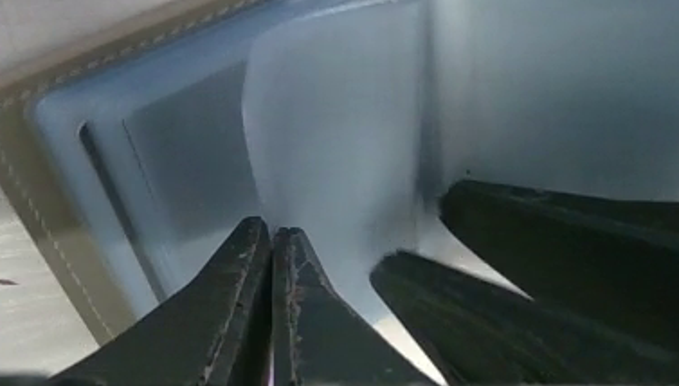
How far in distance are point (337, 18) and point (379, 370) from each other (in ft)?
0.253

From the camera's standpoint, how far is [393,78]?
15.3 centimetres

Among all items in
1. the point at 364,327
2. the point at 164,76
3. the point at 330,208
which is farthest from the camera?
the point at 330,208

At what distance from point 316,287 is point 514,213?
0.071 meters

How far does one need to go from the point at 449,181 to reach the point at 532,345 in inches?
1.96

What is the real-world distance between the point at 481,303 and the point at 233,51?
0.066 metres

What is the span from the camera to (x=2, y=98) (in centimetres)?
13.1

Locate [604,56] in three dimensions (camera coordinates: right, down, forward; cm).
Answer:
(5.5, -2.9, 16.5)

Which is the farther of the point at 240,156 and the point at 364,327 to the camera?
the point at 240,156

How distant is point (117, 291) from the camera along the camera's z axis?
6.74 inches

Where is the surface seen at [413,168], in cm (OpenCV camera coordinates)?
(1.6, -0.5, 17.1)

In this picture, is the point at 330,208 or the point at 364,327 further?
the point at 330,208

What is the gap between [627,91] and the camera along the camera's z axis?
169mm

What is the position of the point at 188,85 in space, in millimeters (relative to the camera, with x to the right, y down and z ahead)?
(-27, -19, 138)

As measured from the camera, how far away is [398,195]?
0.570ft

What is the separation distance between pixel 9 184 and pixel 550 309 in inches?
4.03

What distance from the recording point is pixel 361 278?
0.184 m

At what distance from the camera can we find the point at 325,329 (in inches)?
3.62

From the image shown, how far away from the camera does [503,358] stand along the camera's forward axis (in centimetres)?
14.5

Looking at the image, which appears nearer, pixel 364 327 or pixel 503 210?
pixel 364 327

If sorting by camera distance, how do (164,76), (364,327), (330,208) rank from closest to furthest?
(364,327) → (164,76) → (330,208)

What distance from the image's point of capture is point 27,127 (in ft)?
0.449
